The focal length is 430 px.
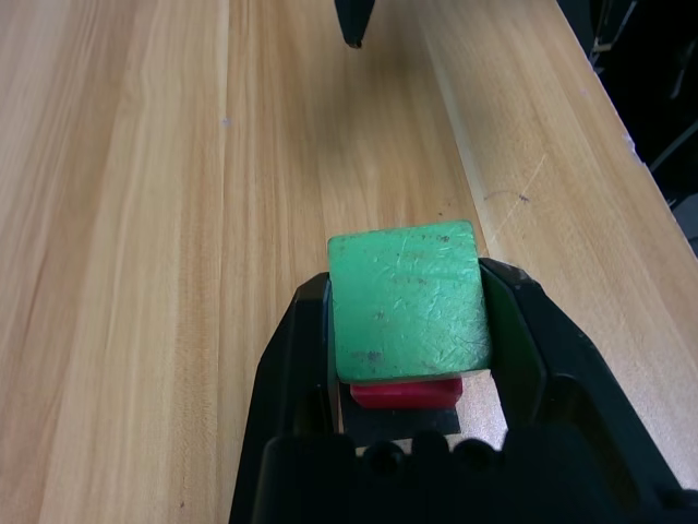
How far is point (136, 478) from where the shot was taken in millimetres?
191

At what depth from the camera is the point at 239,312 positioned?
22.4cm

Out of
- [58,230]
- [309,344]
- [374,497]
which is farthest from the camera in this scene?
[58,230]

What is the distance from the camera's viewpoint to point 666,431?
0.176 meters

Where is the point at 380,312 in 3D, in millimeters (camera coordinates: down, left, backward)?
(13, -8, -117)

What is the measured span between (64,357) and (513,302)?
0.735ft

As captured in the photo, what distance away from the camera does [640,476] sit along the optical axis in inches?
2.46

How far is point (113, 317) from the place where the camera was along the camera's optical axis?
9.01 inches

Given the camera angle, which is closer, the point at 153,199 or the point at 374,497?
the point at 374,497

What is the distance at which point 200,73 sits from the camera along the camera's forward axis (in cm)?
29.6

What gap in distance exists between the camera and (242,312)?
22.4cm

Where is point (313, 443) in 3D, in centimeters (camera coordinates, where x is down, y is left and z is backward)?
(2.7, 0.5, -6.5)

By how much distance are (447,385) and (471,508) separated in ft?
0.281

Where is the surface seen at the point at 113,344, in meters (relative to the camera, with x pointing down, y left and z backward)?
(0.041, 0.122, -0.222)

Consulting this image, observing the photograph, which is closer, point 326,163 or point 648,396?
point 648,396

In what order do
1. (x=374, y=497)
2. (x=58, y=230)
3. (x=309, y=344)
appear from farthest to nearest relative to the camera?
(x=58, y=230) → (x=309, y=344) → (x=374, y=497)

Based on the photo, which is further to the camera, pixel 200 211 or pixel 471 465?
pixel 200 211

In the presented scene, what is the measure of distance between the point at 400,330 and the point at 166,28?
12.54 inches

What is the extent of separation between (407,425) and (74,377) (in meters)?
0.167

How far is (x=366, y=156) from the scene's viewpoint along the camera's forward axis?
0.844 feet

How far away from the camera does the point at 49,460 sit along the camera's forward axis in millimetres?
198

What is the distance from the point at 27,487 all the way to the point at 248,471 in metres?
0.189
